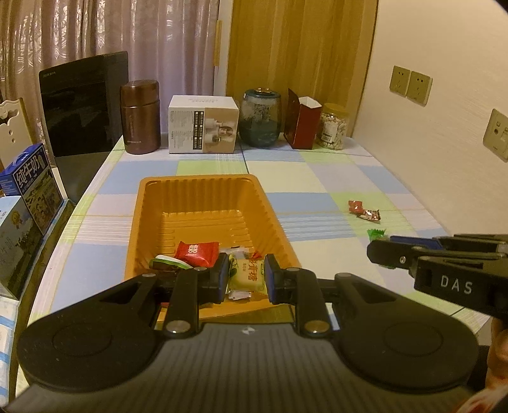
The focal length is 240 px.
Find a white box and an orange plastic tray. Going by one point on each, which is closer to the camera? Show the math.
White box: at (203, 124), depth ≈ 59.0 cm
Orange plastic tray: at (228, 210), depth ≈ 45.9 cm
Comparison: 45.9 < 59.0
Answer: orange plastic tray
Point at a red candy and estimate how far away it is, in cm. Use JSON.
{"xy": [203, 254], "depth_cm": 33.2}
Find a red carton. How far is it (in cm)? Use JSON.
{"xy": [304, 111], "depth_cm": 63.6}
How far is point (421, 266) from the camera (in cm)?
10.4
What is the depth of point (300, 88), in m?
0.726
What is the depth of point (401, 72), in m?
0.543
